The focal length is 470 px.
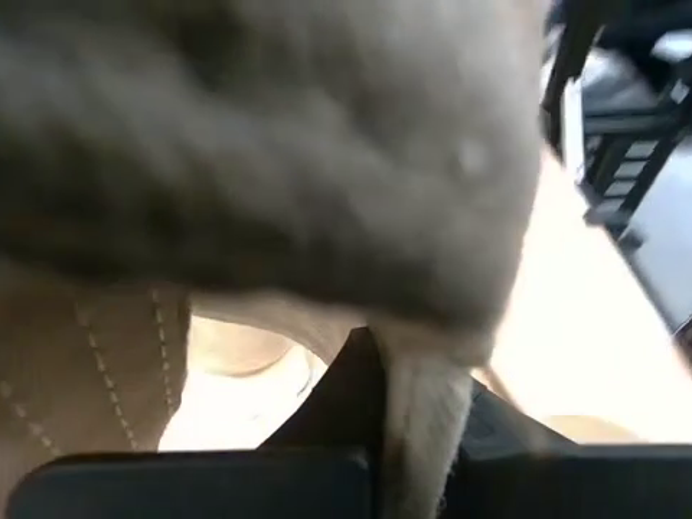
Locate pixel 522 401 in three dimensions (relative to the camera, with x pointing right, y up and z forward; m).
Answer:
(0.185, -0.149, 0.490)

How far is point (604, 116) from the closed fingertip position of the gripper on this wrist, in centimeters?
89.1

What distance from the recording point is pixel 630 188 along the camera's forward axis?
896 mm

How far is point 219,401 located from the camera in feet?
1.456

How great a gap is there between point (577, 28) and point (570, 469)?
0.780 m

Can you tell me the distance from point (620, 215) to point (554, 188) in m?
0.102

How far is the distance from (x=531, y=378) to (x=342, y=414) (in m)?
0.499

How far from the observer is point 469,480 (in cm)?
5.6

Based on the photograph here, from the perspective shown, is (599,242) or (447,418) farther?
(599,242)

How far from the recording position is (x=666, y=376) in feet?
1.671

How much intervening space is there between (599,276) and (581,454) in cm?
65.3

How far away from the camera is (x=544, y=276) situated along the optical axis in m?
0.612

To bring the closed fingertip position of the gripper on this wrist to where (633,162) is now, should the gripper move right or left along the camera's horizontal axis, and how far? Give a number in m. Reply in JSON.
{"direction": "right", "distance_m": 0.515}

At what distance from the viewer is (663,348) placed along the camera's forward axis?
0.535 meters

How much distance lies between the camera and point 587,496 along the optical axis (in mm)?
36

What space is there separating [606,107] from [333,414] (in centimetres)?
95.7

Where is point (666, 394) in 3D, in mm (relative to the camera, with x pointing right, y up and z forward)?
(339, -143, 496)

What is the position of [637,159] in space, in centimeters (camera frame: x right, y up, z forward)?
(52.9, 18.2, 85.3)

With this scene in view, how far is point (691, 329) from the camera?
51.2cm

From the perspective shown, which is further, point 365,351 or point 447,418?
point 365,351

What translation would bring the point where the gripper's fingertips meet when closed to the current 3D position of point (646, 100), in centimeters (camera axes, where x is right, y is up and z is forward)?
(54.6, 31.4, 75.8)

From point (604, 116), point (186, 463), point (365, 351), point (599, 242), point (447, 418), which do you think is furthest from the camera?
point (604, 116)

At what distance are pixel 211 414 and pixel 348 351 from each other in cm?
39.7

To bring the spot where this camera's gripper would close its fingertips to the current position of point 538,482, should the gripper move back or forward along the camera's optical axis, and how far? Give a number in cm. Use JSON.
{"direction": "back", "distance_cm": 7.0}

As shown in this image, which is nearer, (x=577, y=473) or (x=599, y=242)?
(x=577, y=473)

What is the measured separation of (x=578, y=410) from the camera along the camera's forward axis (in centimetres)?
47.6

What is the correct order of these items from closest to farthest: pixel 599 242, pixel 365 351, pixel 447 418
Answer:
pixel 447 418 → pixel 365 351 → pixel 599 242
